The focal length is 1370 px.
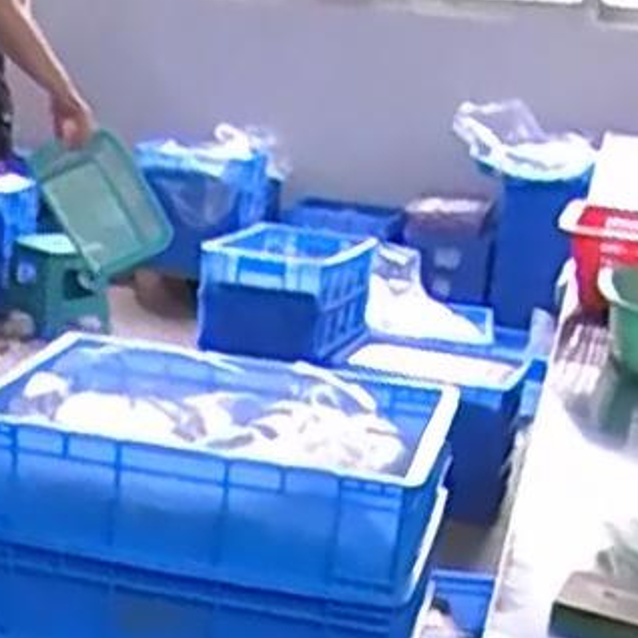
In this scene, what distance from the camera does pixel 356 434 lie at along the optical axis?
3.937 ft

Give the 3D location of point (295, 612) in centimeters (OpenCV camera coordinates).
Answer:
(-1.8, 23.7, 108.7)

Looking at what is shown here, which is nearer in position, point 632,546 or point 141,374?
point 632,546

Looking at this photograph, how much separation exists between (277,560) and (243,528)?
0.038 m

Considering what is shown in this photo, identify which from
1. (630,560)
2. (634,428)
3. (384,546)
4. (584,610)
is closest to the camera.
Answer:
(584,610)

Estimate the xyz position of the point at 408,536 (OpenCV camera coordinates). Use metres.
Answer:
(0.072, 0.175, 1.094)

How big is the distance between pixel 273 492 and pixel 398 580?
0.405 ft

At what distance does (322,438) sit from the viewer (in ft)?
3.838

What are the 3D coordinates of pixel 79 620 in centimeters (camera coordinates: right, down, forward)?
(-20.3, 25.6, 113.1)

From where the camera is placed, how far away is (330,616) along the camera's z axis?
108.4 centimetres

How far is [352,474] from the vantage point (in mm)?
1099

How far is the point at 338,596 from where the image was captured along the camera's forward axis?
3.542 ft

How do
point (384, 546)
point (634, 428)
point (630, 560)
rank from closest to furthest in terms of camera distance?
point (630, 560) → point (384, 546) → point (634, 428)

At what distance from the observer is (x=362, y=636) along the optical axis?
3.581 feet

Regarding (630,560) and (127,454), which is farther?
(127,454)

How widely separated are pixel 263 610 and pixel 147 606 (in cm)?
10.1

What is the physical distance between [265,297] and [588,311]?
60.49 inches

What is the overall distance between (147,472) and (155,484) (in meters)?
0.012

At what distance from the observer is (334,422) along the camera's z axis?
46.49 inches

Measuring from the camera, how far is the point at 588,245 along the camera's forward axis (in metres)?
1.607

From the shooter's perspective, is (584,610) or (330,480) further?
(330,480)

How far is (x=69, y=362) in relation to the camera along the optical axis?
132.1cm

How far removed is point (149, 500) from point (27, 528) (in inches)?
4.45
